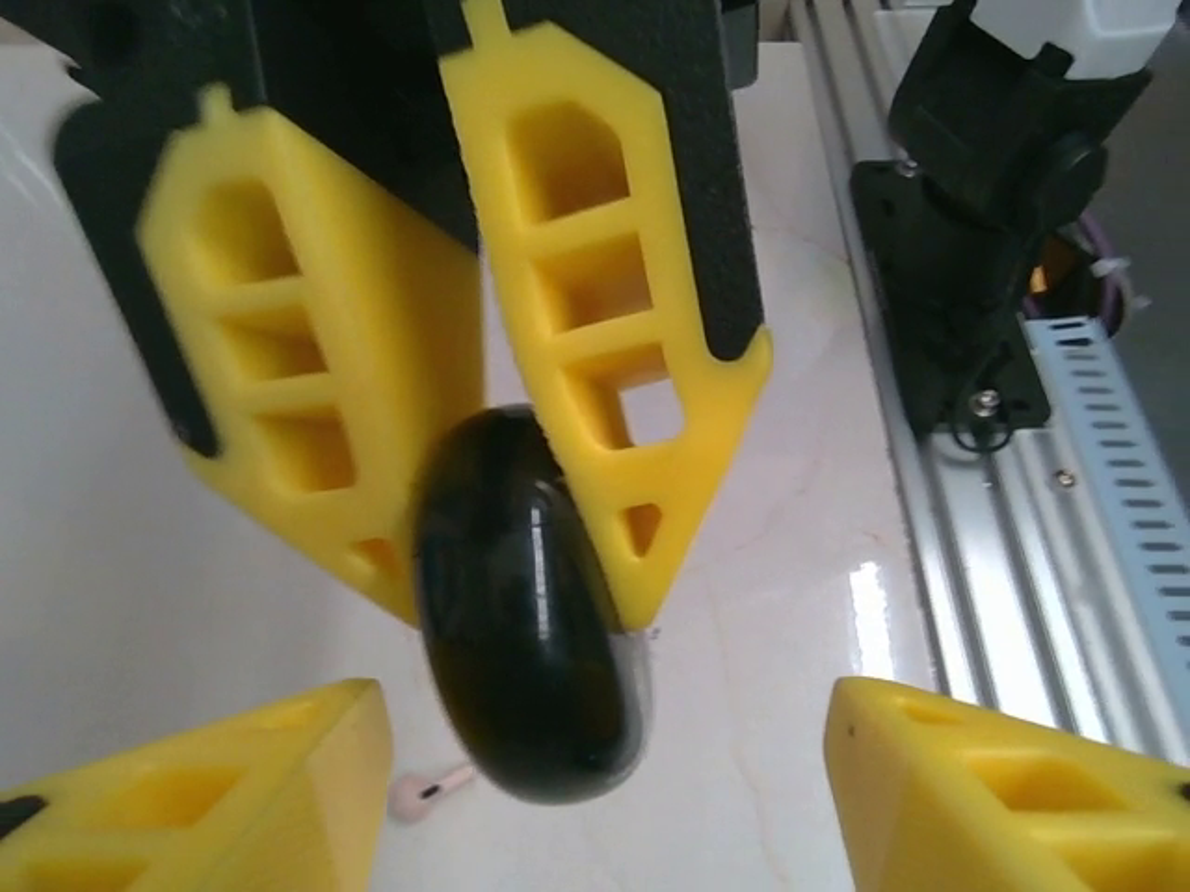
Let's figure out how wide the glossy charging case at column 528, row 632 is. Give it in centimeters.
approximately 2.1 centimeters
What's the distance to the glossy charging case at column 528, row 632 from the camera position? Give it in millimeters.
approximately 75 millimeters
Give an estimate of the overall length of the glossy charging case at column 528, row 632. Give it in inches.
approximately 1.7 inches
